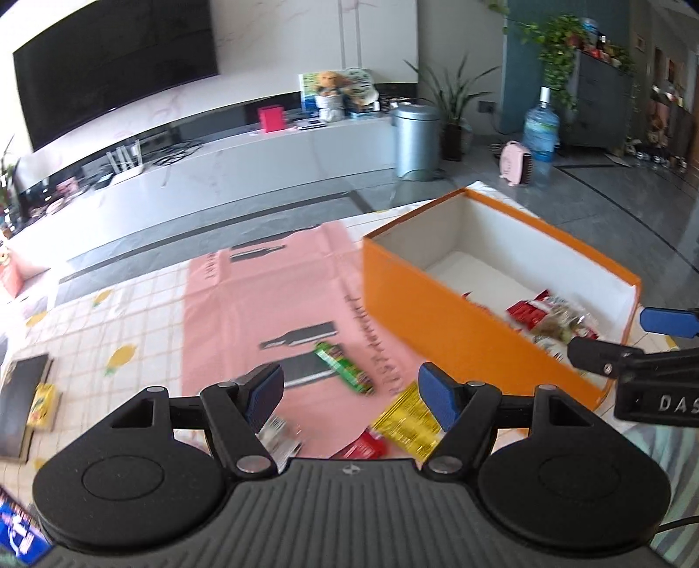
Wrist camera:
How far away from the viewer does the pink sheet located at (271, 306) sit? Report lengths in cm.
Maybe 43.0 cm.
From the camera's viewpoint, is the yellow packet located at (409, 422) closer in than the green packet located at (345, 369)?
Yes.
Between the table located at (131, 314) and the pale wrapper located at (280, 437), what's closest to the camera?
The pale wrapper is closer.
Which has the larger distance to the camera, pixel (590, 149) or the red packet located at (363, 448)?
Pixel (590, 149) is deeper.
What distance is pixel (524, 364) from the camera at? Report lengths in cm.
It's about 24.2 cm away.
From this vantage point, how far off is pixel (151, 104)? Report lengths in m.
Roughly 1.279 m.
